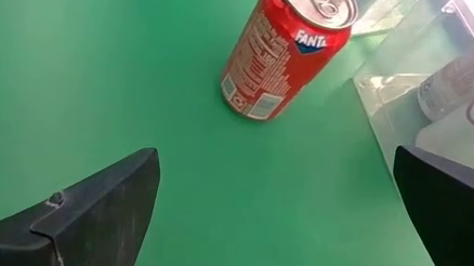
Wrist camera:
For a straight-on approach to the standing can seen at <287, 42>, what lateral and vertical repositioning does the gripper need first? Reply in plain English.
=> The gripper is lined up with the standing can seen at <287, 42> once it moves 1.1 cm to the right and 1.7 cm up.
The standing can seen at <287, 42> is how far from the camera? Reply in plain English.
=> In this image, the depth of the standing can seen at <287, 42> is roughly 22.1 cm.
